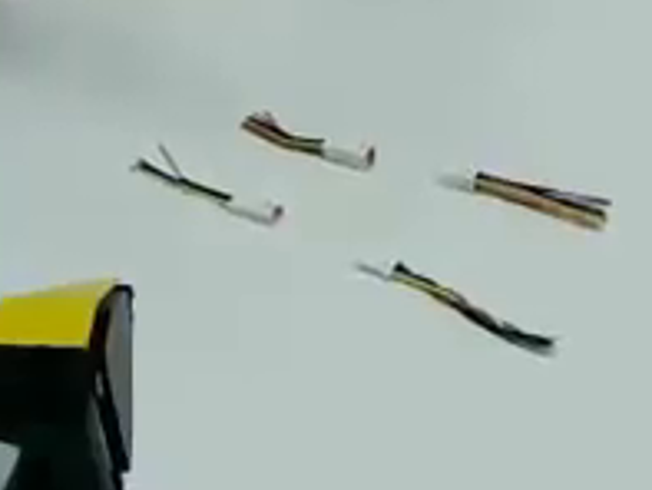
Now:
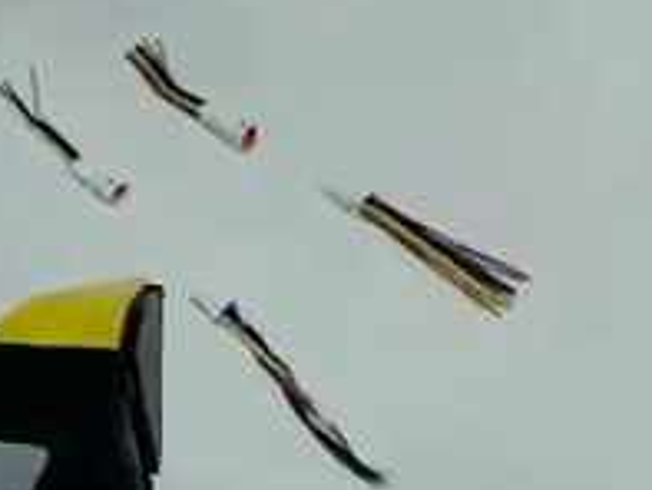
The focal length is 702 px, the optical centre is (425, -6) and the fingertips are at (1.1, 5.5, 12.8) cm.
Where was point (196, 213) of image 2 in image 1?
[345, 215]
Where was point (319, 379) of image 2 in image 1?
[481, 295]
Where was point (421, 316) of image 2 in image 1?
[543, 241]
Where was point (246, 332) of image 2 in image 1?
[417, 279]
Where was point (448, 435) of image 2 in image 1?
[590, 309]
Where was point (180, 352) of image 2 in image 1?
[366, 304]
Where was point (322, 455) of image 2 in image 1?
[500, 342]
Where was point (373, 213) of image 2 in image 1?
[484, 185]
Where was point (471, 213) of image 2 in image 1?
[555, 172]
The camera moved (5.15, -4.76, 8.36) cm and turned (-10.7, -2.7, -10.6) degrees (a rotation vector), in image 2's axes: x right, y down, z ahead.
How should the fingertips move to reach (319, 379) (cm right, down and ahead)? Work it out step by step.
Match in image 1: (481, 295)
Lens distortion: too large to triangulate
Depth by eye ~ 19.7 cm
Right of the camera ~ -3.4 cm
Down from the camera ~ 12.2 cm
From the fingertips = (right, down, depth) - fingertips = (-3.4, 12.2, 19.7) - (1.1, 5.5, 12.8) = (-4.5, 6.7, 6.9) cm
Is that point where the fingertips would close? no
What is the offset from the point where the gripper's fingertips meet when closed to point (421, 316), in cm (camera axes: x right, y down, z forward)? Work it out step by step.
Match in image 1: (543, 241)
Lens distortion: noticeable, but triangulation still works here
With the camera's turn undone = (543, 241) rotated by (10.7, 2.7, 10.6) degrees = (537, 123)
Disparity in y = 123 - 316 = -193 px
Pixels from centre = 123 - (-6) = 129 px
Depth = (focal length * move down - pixels from centre * move ahead) / disparity = (702 * (-4.76) - 129 * 8.36) / (-193) = (-3341.52 - 1078.44) / (-193) = -4419.96 / (-193) = 22.9 cm
Right of the camera ~ -0.1 cm
Down from the camera ~ 11.4 cm
From the fingertips = (right, down, depth) - fingertips = (-0.1, 11.4, 22.9) - (1.1, 5.5, 12.8) = (-1.2, 5.9, 10.1) cm
Is that point where the fingertips would close? no
